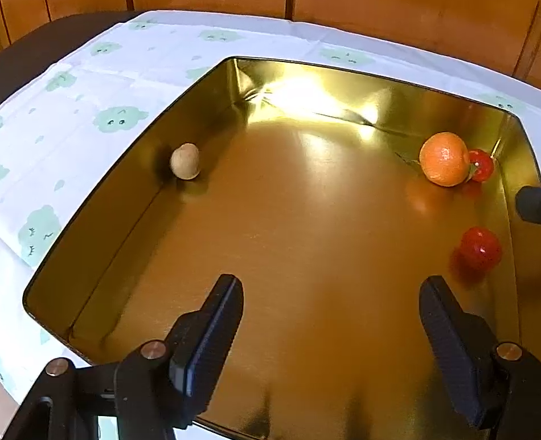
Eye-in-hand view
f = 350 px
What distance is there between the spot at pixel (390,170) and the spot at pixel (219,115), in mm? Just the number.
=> 164
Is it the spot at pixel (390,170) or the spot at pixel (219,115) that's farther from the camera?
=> spot at pixel (219,115)
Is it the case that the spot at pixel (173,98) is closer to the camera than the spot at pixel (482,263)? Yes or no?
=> No
